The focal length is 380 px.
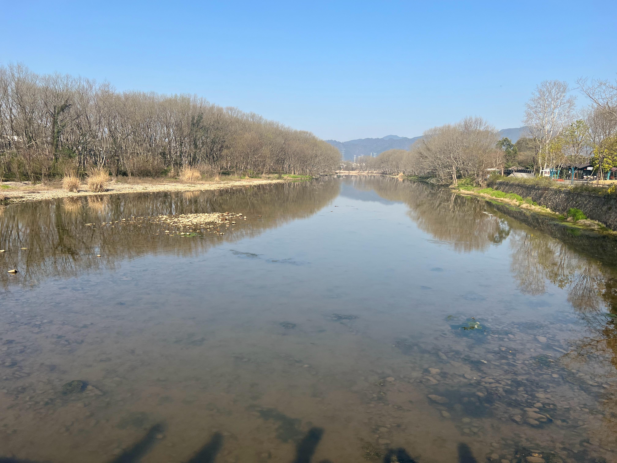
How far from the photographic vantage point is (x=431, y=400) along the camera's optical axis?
575 cm

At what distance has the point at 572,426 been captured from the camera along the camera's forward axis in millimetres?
5262

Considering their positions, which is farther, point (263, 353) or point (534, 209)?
point (534, 209)

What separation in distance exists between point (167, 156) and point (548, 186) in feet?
193

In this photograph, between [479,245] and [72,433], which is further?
[479,245]

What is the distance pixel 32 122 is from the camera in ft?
163

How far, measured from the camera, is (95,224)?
1945 cm

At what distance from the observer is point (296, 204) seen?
1366 inches

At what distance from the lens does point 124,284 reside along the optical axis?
10.8 m

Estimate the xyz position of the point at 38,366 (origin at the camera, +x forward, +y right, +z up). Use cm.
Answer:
(643, -461, -231)

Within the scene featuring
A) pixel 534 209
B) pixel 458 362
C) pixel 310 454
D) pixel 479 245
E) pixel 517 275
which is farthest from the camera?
pixel 534 209

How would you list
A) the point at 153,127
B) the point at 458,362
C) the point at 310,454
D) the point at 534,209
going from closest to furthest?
the point at 310,454
the point at 458,362
the point at 534,209
the point at 153,127

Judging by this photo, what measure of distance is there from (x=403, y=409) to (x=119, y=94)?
71210 mm

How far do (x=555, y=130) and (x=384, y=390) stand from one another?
61562 mm

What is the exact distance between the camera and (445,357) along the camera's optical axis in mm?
7121

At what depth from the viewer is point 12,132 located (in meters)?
48.7

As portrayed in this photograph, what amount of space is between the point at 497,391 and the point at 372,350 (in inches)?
87.2

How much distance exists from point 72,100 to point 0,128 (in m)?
10.2

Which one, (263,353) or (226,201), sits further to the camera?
(226,201)

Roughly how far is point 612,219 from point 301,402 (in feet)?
79.6

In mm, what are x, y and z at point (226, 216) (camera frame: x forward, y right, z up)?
(24484, -5360, 1000)

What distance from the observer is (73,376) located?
618 centimetres

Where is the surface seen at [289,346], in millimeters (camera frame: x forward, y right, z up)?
(7387, -368, -2260)
